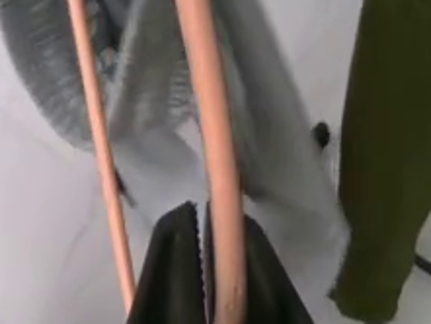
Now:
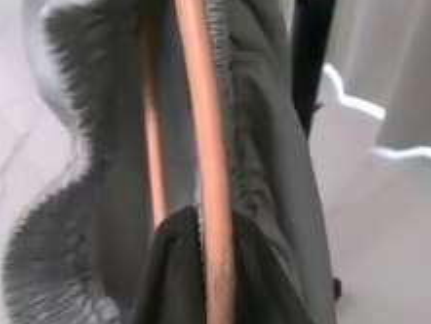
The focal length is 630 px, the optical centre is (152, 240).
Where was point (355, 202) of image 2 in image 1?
[324, 33]
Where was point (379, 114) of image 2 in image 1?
out of view
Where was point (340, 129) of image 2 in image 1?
out of view
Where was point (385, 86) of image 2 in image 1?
out of view
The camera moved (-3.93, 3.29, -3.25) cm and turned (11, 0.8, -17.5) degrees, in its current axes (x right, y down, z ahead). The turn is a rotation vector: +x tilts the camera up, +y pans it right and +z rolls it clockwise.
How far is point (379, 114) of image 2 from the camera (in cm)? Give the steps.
Same point in image 1: out of view, so can't triangulate
Depth ≈ 163.7 cm
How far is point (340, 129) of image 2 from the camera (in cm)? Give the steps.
Same point in image 1: out of view, so can't triangulate
Depth ≈ 163.4 cm
